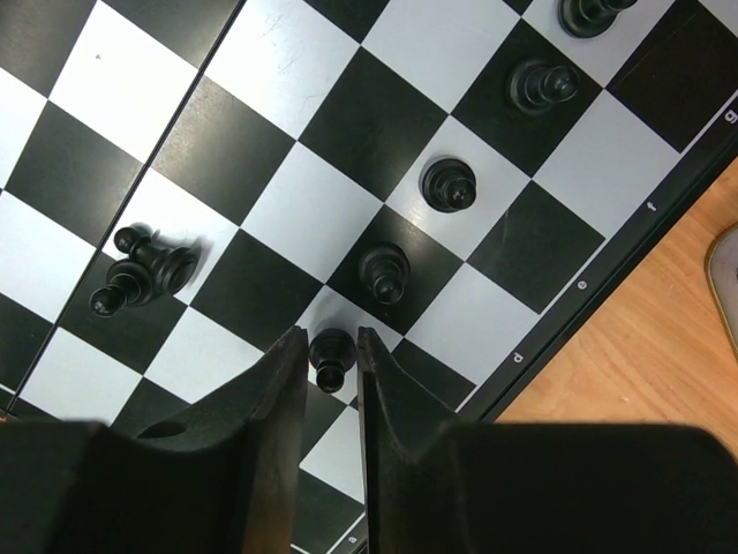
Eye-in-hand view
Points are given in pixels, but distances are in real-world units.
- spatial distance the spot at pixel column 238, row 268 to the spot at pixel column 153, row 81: 0.059 m
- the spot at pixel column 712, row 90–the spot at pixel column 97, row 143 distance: 0.178 m
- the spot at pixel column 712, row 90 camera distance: 0.144 m
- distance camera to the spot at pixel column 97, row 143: 0.141 m
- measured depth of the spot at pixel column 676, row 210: 0.155 m
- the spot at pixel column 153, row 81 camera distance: 0.137 m
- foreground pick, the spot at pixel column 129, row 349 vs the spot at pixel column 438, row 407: The spot at pixel column 438, row 407
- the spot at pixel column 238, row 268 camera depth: 0.154 m
